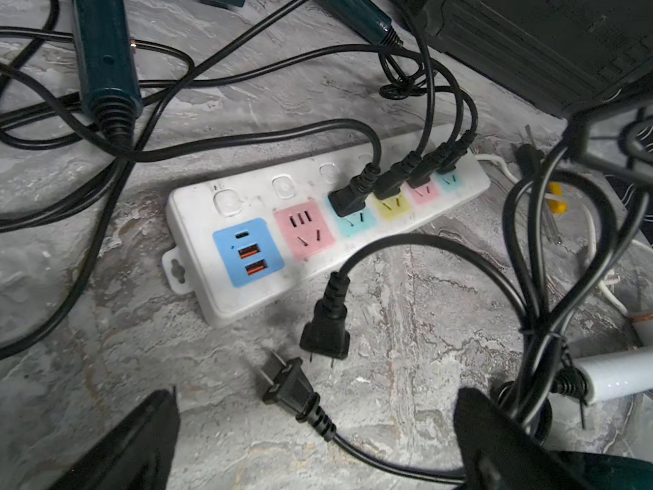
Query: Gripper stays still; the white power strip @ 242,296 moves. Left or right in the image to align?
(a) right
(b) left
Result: (a) right
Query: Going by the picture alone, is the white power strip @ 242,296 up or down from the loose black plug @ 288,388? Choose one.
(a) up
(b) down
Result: (a) up
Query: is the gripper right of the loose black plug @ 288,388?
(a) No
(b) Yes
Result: (b) Yes
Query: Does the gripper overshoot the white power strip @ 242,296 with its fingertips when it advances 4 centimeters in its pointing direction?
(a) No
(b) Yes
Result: (a) No
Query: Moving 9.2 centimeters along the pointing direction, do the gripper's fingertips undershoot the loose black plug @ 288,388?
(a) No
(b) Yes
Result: (a) No
